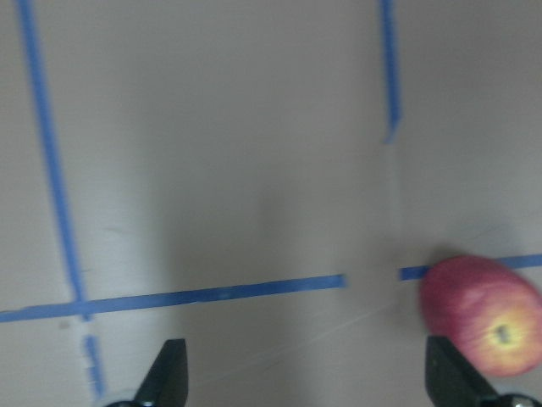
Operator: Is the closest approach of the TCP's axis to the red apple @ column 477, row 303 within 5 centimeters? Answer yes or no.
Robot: No.
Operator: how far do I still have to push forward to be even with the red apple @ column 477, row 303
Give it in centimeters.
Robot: About 8.4 centimeters.
